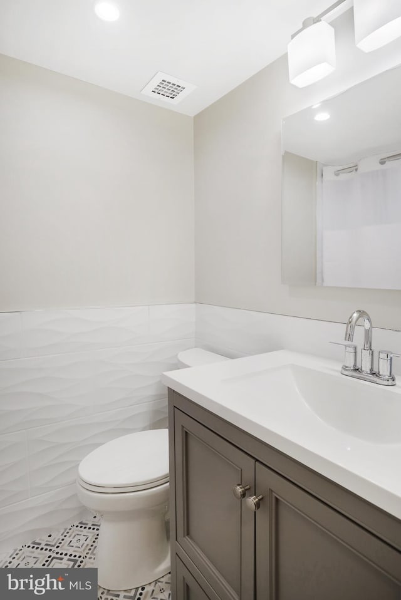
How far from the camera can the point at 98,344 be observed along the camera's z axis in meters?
1.78

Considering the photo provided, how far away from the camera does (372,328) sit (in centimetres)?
116

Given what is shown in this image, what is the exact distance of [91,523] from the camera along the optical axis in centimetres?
174

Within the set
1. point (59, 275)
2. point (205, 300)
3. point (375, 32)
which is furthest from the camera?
point (205, 300)

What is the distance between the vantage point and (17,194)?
5.15 feet

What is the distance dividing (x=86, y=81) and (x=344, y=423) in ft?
6.20

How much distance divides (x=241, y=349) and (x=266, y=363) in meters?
0.50

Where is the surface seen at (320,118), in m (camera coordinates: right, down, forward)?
(0.45, -0.68, 1.30)

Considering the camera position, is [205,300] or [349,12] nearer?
[349,12]

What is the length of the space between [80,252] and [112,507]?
1.15 metres

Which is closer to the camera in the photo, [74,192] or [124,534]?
[124,534]

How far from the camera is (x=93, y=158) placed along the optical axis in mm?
1753

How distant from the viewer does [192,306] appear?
2.11 metres

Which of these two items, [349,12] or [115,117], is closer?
[349,12]

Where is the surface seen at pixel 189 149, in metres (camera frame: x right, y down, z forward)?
(-0.07, -0.91, 2.08)

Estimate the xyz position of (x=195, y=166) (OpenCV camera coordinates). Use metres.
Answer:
(-0.03, -0.81, 2.08)

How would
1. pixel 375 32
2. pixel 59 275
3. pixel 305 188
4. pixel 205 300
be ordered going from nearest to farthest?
1. pixel 375 32
2. pixel 305 188
3. pixel 59 275
4. pixel 205 300

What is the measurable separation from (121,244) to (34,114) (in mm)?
705

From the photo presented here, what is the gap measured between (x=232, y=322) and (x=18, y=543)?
144 cm

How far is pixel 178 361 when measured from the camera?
187 cm

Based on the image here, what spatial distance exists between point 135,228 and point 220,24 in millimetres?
982

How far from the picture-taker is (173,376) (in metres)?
1.11

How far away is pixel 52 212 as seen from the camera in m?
1.65
